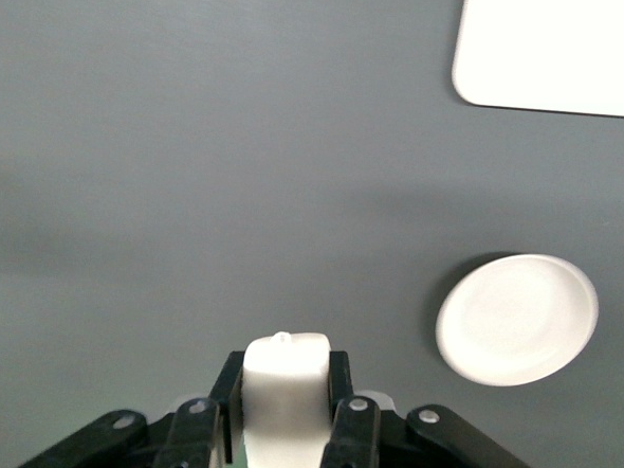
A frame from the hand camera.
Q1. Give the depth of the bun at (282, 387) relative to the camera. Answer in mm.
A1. 138

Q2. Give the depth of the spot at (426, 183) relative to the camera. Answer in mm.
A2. 489

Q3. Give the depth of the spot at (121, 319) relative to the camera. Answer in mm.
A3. 578

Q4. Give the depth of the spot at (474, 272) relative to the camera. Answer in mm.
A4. 502

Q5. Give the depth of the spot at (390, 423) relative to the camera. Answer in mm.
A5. 116

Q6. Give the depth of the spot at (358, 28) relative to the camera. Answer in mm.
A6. 433

